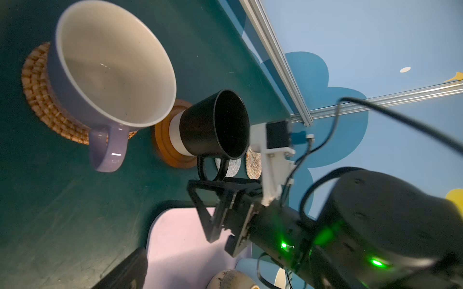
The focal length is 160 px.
> If I wanted my jaws lined up with the lavender mug at [112, 62], how far would I slide sideways?
122mm to the left
> If I wanted my jaws lined up with the black mug at [208, 130], how far would I slide sideways?
22mm to the left
> If I wanted my jaws lined up with the rattan coaster at [37, 92], how far would I slide sideways?
169mm to the left
> If I wanted my jaws lined up with the wooden coaster at [163, 140], how far would I slide sideways?
94mm to the left
> The wooden coaster at [163, 140]: still ahead of the fingertips after they advance 300mm in the direction they face? Reply YES or NO.
NO
> you need to point at the black mug at [208, 130] - up or down in your camera picture?
up
